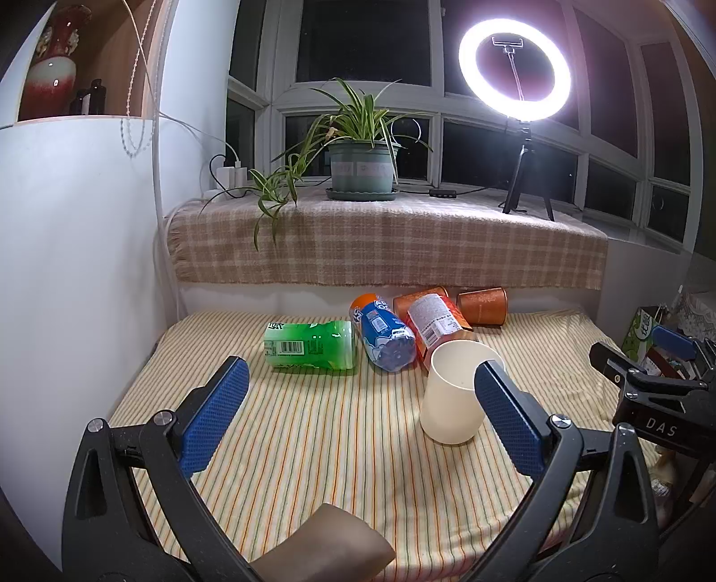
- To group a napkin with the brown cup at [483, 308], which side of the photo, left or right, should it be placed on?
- Right.
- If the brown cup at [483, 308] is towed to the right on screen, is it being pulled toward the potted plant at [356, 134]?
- No.
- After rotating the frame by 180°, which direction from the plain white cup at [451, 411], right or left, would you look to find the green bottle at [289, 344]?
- Right.
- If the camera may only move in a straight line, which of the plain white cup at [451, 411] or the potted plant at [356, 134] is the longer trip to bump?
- The potted plant.
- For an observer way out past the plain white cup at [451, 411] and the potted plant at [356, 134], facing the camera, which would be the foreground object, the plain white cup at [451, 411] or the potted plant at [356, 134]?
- The potted plant.
